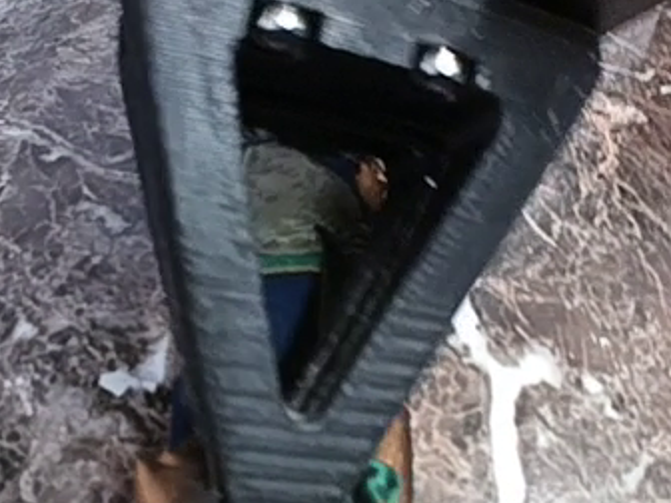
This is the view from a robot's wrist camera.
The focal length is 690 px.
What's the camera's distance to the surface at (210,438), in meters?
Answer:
It's 0.08 m away.
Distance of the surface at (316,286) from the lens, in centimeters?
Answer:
The depth is 10 cm.
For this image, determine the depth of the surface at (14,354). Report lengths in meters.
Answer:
0.13 m or so.
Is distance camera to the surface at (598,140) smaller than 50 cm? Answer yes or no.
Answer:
Yes.
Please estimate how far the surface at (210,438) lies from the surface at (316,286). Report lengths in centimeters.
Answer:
It comes to 3 cm.
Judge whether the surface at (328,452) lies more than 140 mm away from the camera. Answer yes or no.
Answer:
No.
